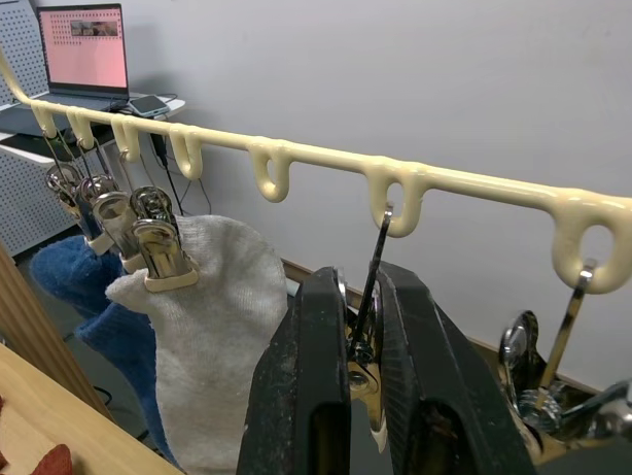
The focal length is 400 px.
Is the surface at 49,345 less than 0.3 metres out from the lens?
Options: Yes | No
=> No
What's the distance from my viewpoint to the surface at 270,394?
Options: 0.102 metres | 0.163 metres | 0.260 metres | 0.064 metres
=> 0.064 metres
which of the surface at 12,269 and the surface at 466,17 does the camera see from farther away
Options: the surface at 466,17 | the surface at 12,269
=> the surface at 466,17
